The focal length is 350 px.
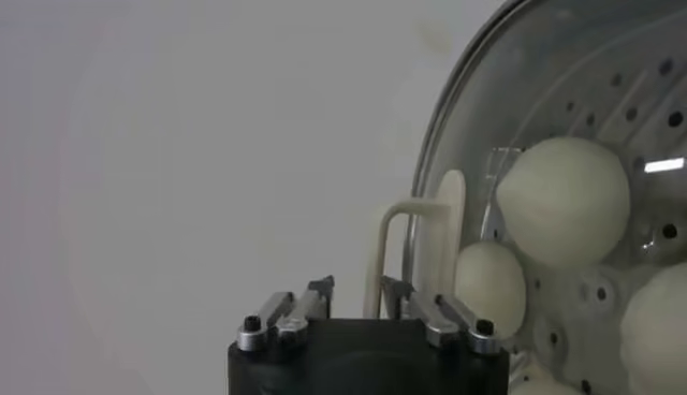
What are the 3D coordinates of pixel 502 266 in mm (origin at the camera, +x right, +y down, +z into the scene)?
(121, 52, 271)

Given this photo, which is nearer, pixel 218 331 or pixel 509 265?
pixel 509 265

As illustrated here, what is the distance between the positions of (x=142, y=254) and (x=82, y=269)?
74 millimetres

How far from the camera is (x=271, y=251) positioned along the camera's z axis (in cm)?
46.8

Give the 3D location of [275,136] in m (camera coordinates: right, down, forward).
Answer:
(-0.095, -0.084, 0.480)

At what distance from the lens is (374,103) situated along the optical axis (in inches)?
19.57

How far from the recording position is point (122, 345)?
1.444ft

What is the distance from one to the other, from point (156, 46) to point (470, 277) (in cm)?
48.3

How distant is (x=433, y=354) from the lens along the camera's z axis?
0.478ft

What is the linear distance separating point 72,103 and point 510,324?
562mm

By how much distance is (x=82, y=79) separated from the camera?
0.457 meters

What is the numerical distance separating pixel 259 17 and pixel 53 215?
372mm

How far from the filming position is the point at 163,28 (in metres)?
0.474

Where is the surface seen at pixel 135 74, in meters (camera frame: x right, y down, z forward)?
(-0.279, -0.165, 0.465)

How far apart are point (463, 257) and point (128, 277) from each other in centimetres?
40.8

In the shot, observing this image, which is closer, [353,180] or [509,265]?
[509,265]

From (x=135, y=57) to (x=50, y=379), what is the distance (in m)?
0.419

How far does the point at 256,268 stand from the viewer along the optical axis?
1.524 ft

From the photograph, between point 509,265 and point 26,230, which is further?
point 26,230

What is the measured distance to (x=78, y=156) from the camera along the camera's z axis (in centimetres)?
45.0

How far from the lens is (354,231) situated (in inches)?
18.98
